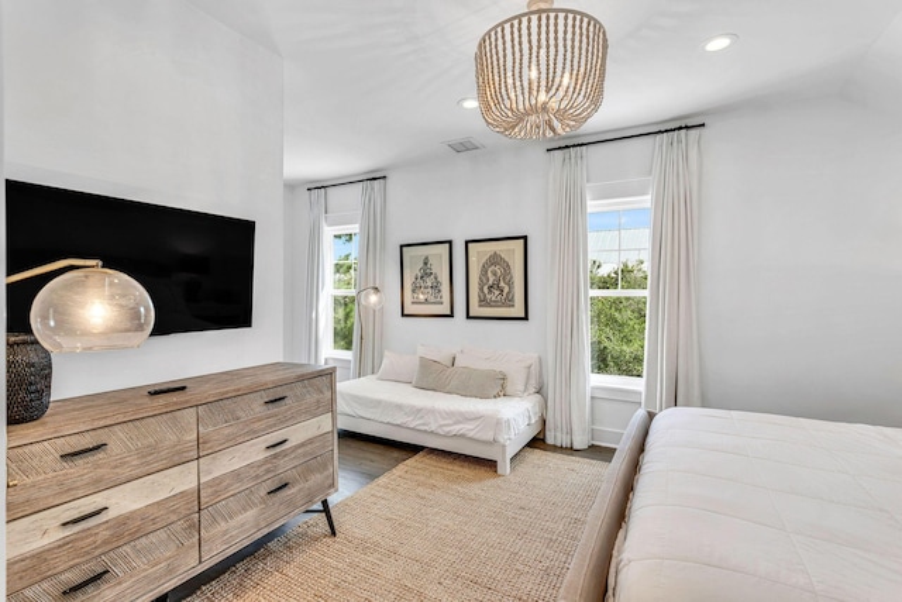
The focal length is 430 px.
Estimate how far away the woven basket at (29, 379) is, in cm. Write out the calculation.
Opposite edges: (27, 333), (27, 423)
Actual size ≈ 29.5 cm
Apparent size = 423 − 333 = 90 px
Depth = focal length × actual size ÷ apparent size = 430 × 29.5 ÷ 90 = 140.9 cm
